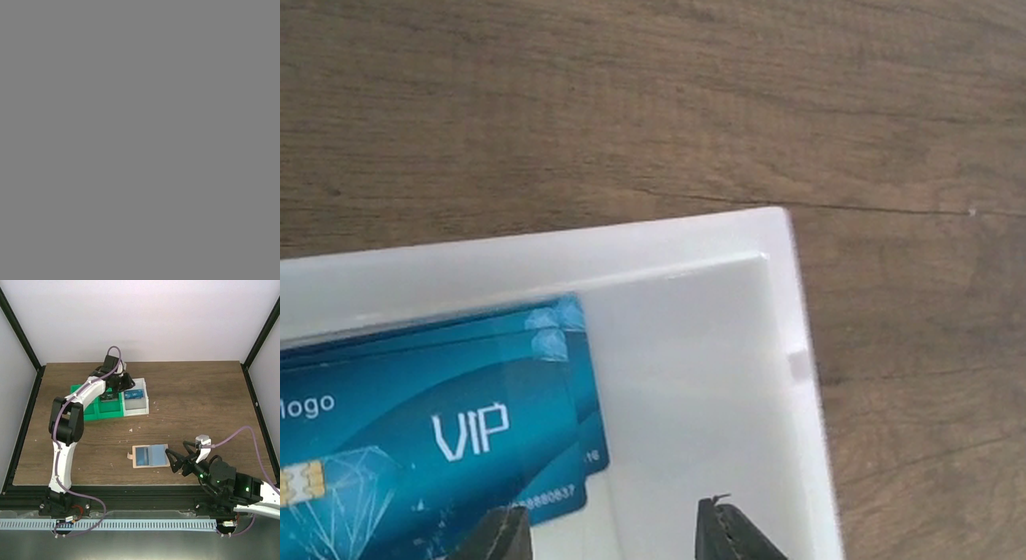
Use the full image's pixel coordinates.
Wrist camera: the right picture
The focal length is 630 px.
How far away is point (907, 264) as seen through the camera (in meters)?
0.309

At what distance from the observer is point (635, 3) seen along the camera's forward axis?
22.3 cm

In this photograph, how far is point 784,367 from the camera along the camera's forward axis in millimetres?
135

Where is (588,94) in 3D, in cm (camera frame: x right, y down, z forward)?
(-2.1, -6.1, 20.7)

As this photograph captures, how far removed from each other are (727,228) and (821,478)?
2.32 inches

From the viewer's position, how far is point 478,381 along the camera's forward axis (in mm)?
163

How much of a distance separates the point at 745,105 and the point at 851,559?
19.3 centimetres

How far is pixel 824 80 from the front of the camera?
284mm

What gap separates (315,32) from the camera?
0.158 meters

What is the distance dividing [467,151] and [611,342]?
69mm

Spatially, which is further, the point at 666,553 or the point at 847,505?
the point at 847,505

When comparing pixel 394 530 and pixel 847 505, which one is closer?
pixel 394 530

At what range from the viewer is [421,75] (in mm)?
174

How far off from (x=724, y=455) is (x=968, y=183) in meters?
0.267

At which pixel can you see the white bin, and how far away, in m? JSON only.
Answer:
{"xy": [575, 255], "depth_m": 0.109}

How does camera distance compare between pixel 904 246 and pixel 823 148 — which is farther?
pixel 904 246

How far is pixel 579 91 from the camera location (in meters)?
0.205

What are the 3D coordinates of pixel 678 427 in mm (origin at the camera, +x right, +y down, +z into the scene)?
(7, 39, 164)
